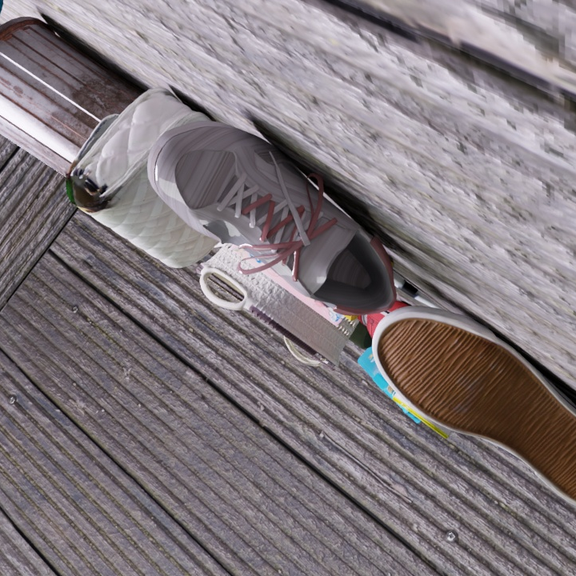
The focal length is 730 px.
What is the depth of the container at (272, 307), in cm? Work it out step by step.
Edges: (200, 264), (342, 353)
Actual size ≈ 23.4 cm
Size in pixels = √((342 − 200)² + (353 − 264)²) = 168 px
Distance from the camera = focal length × actual size ÷ size in pixels = 730 × 23.4 ÷ 168 = 101.7 cm
